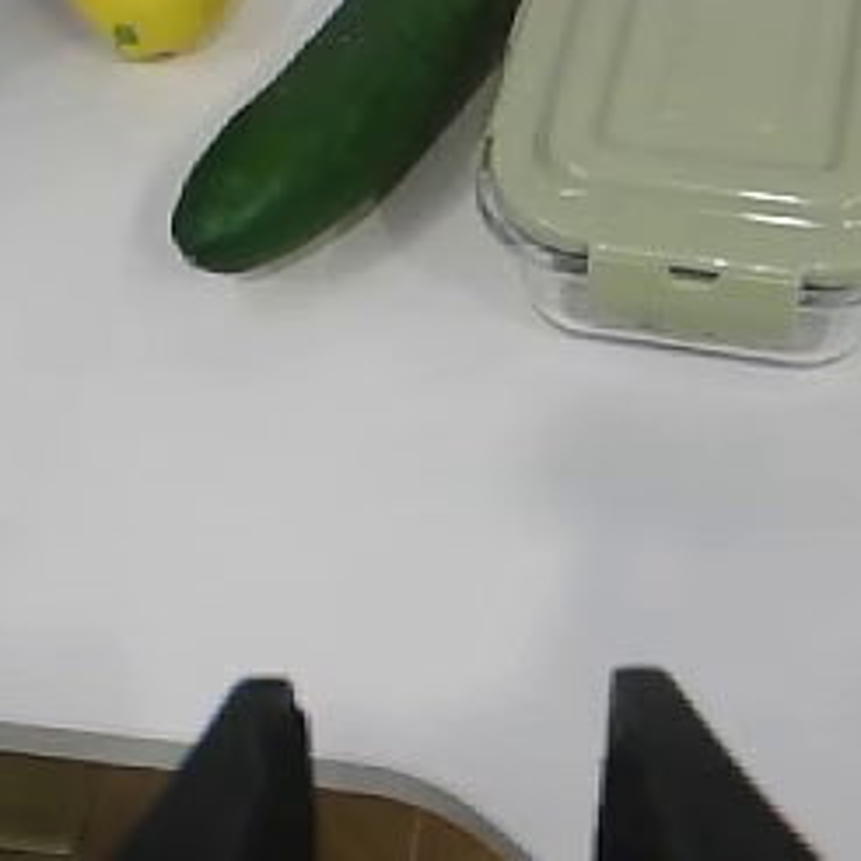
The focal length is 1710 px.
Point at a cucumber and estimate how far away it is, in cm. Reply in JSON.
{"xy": [365, 96], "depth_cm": 42.3}
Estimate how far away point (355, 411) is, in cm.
41.2
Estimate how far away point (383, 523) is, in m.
0.394
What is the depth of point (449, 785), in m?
0.358
